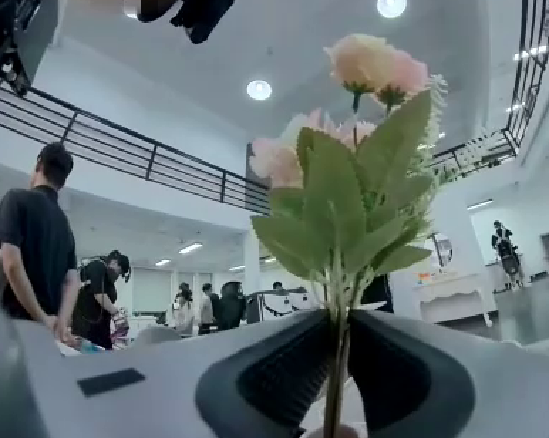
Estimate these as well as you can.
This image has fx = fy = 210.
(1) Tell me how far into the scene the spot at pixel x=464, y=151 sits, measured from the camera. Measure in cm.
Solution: The depth is 355.4 cm.
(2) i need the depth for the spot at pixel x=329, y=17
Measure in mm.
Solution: I'd estimate 3142 mm.
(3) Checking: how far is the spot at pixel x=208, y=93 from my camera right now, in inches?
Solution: It's about 195.1 in away.
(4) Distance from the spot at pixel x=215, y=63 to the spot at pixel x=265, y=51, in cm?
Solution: Around 114.5 cm, point to point.
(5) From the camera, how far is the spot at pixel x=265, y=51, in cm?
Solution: 401.6 cm or so.
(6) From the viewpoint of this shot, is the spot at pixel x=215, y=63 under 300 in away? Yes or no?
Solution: yes
